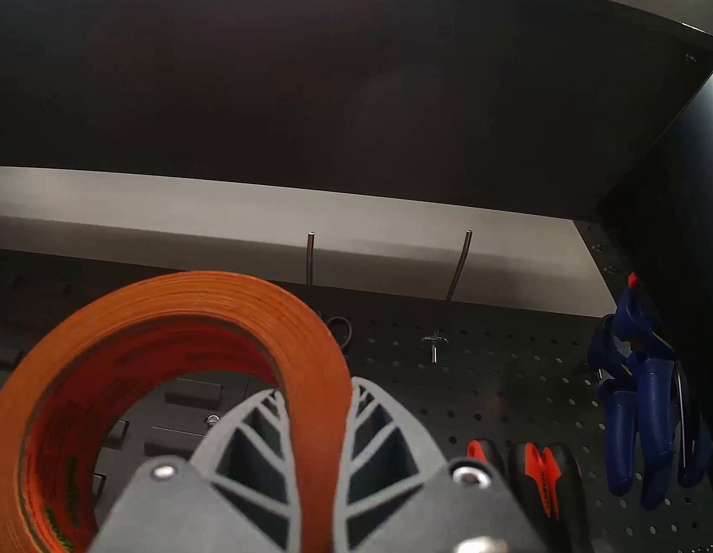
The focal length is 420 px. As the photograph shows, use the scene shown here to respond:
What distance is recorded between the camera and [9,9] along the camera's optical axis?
16.10 inches

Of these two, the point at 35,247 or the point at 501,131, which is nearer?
the point at 501,131

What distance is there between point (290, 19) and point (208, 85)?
13.6 centimetres

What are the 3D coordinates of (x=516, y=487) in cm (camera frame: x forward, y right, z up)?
(31.5, 12.7, -16.5)

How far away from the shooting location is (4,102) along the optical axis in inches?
19.90

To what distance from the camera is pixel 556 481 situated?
316 millimetres

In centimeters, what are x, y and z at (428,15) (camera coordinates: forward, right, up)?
(43.4, 8.2, 28.6)

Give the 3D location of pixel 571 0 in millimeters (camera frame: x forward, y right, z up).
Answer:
(410, 236, 297)

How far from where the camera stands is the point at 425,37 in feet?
1.481

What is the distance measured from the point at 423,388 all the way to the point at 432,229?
0.431 m

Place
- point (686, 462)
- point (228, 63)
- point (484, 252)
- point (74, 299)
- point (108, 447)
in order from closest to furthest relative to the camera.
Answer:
1. point (686, 462)
2. point (108, 447)
3. point (74, 299)
4. point (228, 63)
5. point (484, 252)

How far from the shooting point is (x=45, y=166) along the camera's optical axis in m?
0.590

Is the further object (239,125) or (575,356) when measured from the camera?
(239,125)

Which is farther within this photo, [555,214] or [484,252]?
[484,252]

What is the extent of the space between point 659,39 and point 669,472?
1.511 feet

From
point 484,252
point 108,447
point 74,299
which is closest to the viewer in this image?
point 108,447

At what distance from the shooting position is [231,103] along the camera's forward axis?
20.23 inches

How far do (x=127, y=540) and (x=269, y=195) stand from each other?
787mm

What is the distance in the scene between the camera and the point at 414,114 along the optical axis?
52.0 centimetres

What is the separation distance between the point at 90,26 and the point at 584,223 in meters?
0.775

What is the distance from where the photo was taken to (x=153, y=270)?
0.474 meters

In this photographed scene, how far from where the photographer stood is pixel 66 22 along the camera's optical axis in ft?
1.412

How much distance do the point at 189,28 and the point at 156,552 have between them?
54.1cm
